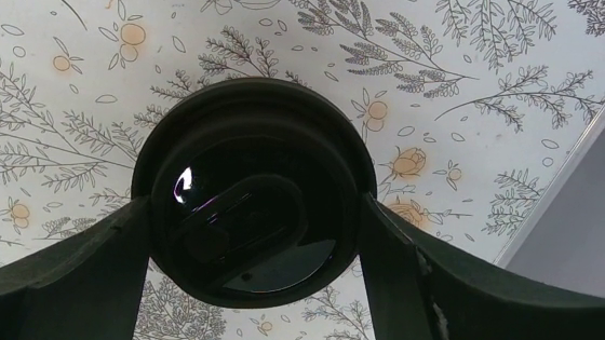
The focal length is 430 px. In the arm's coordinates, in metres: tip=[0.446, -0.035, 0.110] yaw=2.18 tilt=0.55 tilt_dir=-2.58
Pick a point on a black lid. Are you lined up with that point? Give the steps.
Black lid: pixel (242, 179)
Where the gripper would land: (255, 206)
Offset right in the picture ≈ -0.004 m
Offset up in the picture ≈ 0.015 m
Picture right, in the arm's axes = (cos(yaw), sin(yaw)) = (cos(2.18), sin(2.18)) = (-0.572, 0.820)
Picture up, in the arm's axes = (-sin(yaw), cos(yaw)) = (-0.820, -0.572)
Move = offset right × picture right + offset up × picture up = -0.004 × (-0.572, 0.820) + 0.015 × (-0.820, -0.572) = (-0.010, -0.012) m
Target = tip + move = (0.446, -0.035) + (-0.010, -0.012) = (0.436, -0.047) m
Distance to move = √((-0.010)² + (-0.012)²) = 0.016 m
Lined up (within 0.02 m)? 0.016 < 0.02, so yes
